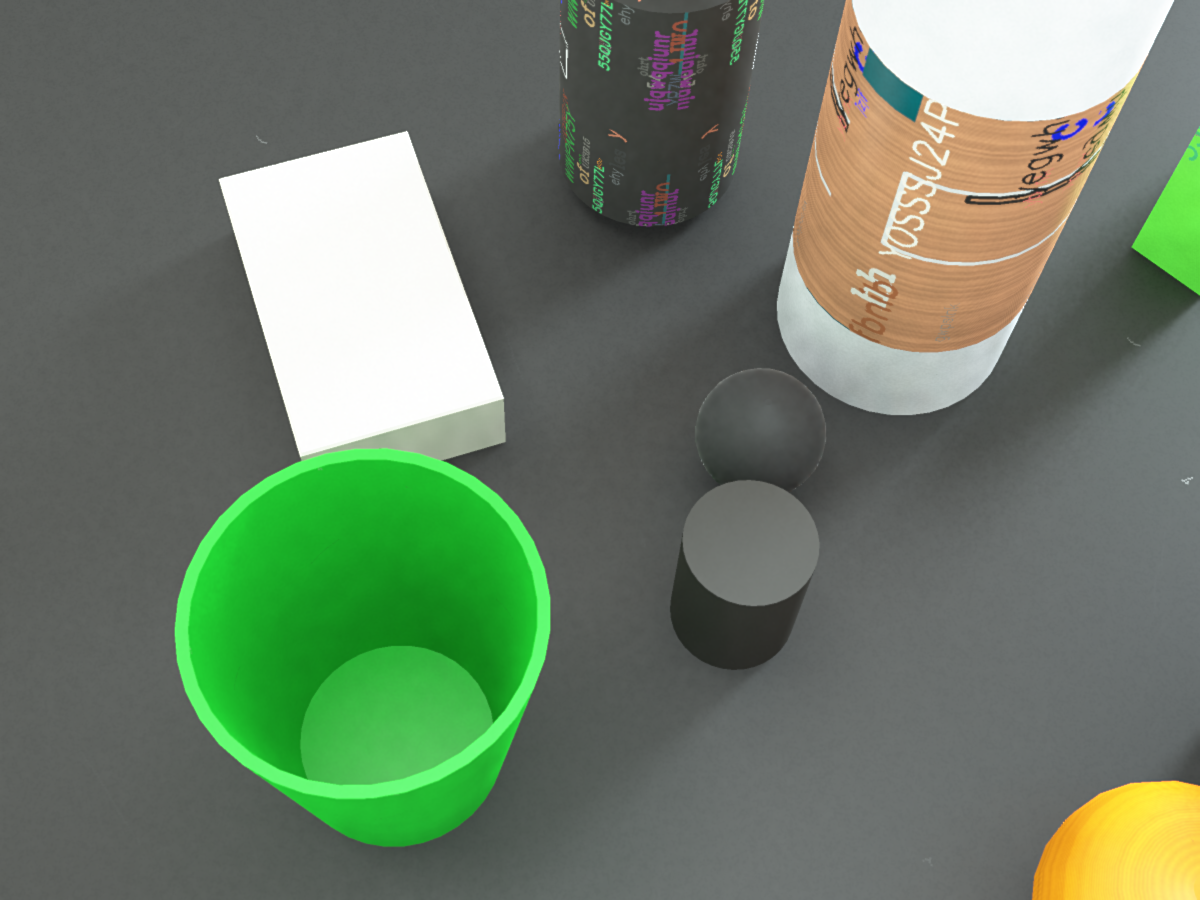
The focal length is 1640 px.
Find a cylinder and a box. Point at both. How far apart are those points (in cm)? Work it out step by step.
Cylinder: at (742, 573), depth ≈ 44.6 cm
Box: at (364, 304), depth ≈ 50.6 cm
Difference in the image plane ≈ 13.6 cm
Depth difference = 50.6 - 44.6 = 6.0 cm
Total distance = √(difference in the image plane² + depth difference²) = √(13.6² + 6.0²) = 14.9 cm
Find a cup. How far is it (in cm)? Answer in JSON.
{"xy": [367, 639], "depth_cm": 47.7}
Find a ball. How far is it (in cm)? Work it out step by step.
Pixel: (761, 429)
Edges: (697, 421), (825, 436)
Apparent size = √((825 - 697)² + (436 - 421)²) = 129 px
Actual size ≈ 3.8 cm
Distance = focal length × actual size / apparent size = 1640 × 3.8 / 129 = 48.3 cm
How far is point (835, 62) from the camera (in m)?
0.434
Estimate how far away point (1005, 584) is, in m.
0.502
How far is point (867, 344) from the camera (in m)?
0.496
